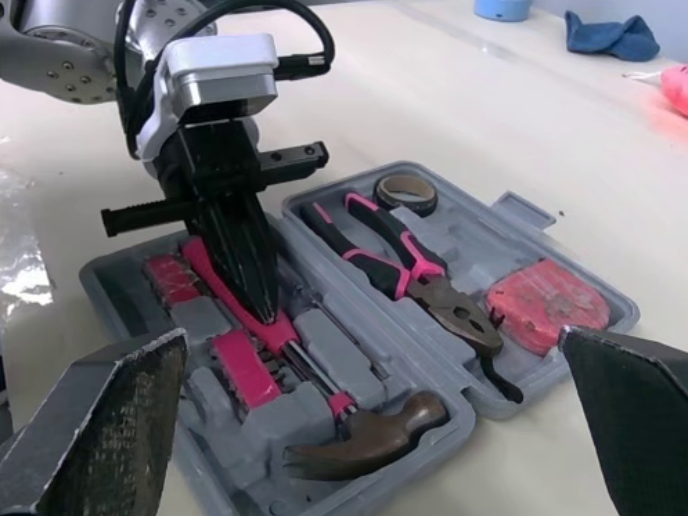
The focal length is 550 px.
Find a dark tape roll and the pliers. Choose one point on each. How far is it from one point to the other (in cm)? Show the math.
Dark tape roll: at (395, 188), depth: about 36.4 cm
Pliers: at (420, 278), depth: about 30.1 cm
Offset across the image: about 6.4 cm
Depth offset = 36.4 - 30.1 = 6.3 cm
Distance = sqrt(offset across the image^2 + depth offset^2) = sqrt(6.4^2 + 6.3^2) = 9.0 cm
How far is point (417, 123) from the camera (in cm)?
48.9
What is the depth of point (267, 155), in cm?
28.2
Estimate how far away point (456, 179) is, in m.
0.417
